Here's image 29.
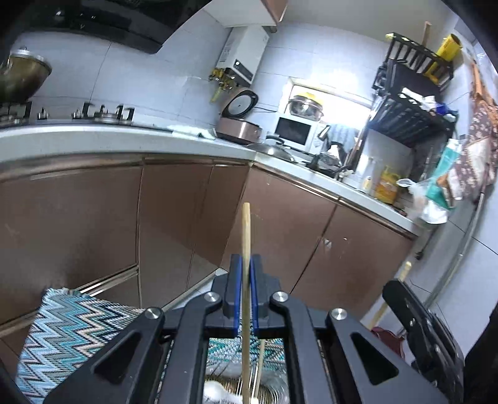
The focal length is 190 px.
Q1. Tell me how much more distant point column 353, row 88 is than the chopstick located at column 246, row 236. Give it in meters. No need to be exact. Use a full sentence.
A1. Point column 353, row 88 sits deeper in the scene than the chopstick located at column 246, row 236, by 0.95 m.

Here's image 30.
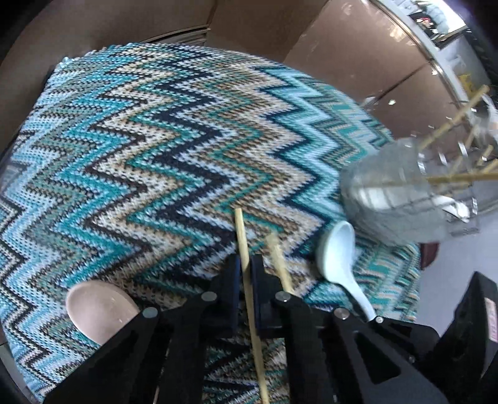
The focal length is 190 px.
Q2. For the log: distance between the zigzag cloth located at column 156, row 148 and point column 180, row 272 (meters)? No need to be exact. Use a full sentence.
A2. Point column 180, row 272 lies at a distance from the zigzag cloth located at column 156, row 148 of about 0.09 m.

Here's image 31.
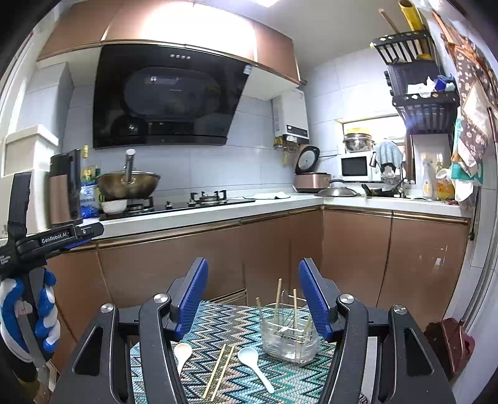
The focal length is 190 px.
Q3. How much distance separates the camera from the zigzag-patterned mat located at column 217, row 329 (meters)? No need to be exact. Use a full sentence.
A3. From the viewpoint of this photo, the zigzag-patterned mat located at column 217, row 329 is 0.50 m away.

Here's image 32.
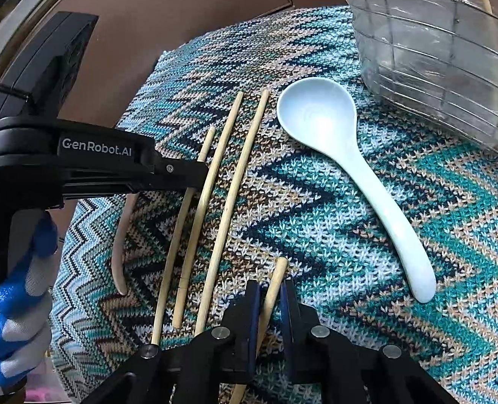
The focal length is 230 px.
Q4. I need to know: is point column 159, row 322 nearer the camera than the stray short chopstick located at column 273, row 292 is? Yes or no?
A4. No

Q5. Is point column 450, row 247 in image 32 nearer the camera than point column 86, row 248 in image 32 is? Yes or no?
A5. Yes

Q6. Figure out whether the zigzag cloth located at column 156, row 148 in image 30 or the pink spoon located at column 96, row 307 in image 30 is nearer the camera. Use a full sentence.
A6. Weighing the pink spoon located at column 96, row 307 in image 30 against the zigzag cloth located at column 156, row 148 in image 30 for camera distance, the nearer is the pink spoon.

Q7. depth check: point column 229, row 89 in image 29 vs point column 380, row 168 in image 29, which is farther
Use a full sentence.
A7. Comparing how far point column 229, row 89 in image 29 and point column 380, row 168 in image 29 are from the camera, the farther is point column 229, row 89 in image 29.

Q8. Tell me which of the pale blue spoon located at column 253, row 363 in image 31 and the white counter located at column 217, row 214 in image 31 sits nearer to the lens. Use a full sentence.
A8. The nearer to the camera, of the pale blue spoon located at column 253, row 363 in image 31 and the white counter located at column 217, row 214 in image 31, is the pale blue spoon.

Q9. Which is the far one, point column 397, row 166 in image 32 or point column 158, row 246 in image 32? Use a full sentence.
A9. Comparing point column 158, row 246 in image 32 and point column 397, row 166 in image 32, the more distant object is point column 158, row 246 in image 32.

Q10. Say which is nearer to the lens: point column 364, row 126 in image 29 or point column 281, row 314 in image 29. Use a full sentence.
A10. Of point column 364, row 126 in image 29 and point column 281, row 314 in image 29, the one in front from the camera's view is point column 281, row 314 in image 29.

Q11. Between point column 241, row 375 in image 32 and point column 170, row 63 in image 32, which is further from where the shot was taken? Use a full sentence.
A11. Of point column 170, row 63 in image 32 and point column 241, row 375 in image 32, the one farther from the camera is point column 170, row 63 in image 32.

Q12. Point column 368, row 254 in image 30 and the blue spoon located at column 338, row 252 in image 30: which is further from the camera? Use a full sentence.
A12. When point column 368, row 254 in image 30 and the blue spoon located at column 338, row 252 in image 30 are compared by camera distance, the farther is point column 368, row 254 in image 30.

